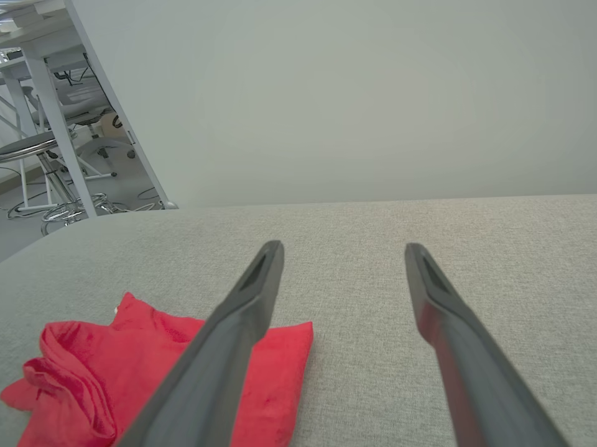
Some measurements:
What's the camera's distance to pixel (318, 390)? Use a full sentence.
The z-distance from the camera to pixel (318, 390) is 8.3 inches.
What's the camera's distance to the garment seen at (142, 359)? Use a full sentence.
The z-distance from the camera to the garment seen at (142, 359) is 9.3 inches.
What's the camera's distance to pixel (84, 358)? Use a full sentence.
The z-distance from the camera to pixel (84, 358) is 9.8 inches.
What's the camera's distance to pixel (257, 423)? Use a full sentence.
The z-distance from the camera to pixel (257, 423) is 7.3 inches.
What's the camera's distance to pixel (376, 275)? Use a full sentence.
The z-distance from the camera to pixel (376, 275) is 11.5 inches.
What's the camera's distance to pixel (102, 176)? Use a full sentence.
The z-distance from the camera to pixel (102, 176) is 94.4 inches.
